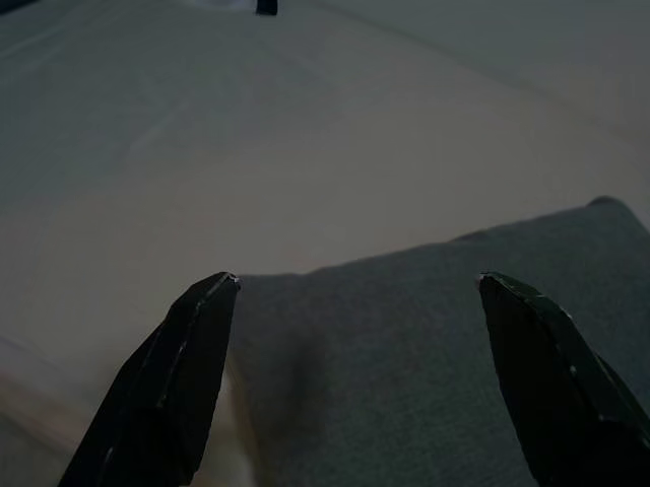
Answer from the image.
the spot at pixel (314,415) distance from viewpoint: 8.3in
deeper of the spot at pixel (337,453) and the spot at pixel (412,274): The spot at pixel (412,274)
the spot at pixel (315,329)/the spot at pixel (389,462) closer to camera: The spot at pixel (389,462)
